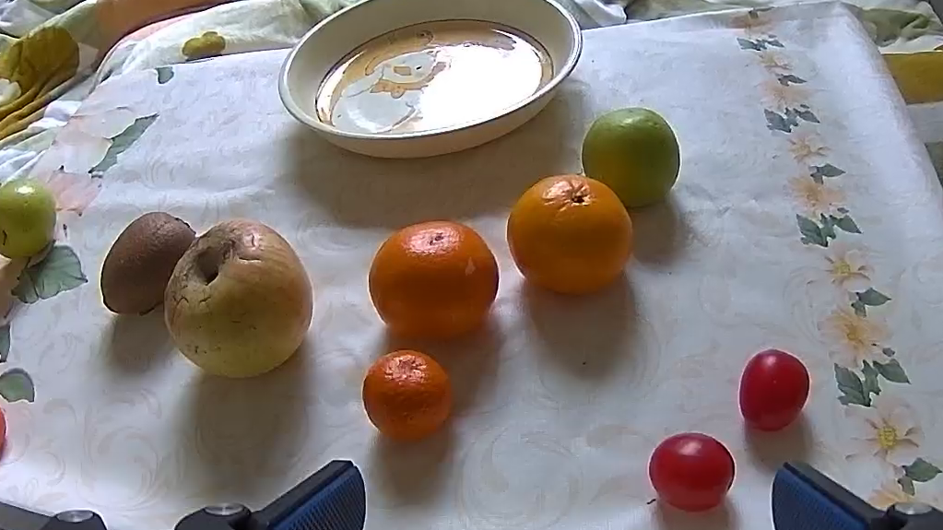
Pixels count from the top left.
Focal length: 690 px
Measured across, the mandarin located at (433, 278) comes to 5.8 centimeters.
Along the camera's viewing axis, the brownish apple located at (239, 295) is 26.4 centimeters out.
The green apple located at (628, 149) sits 34.1 centimeters from the camera.
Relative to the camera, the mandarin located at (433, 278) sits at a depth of 29.0 centimeters.
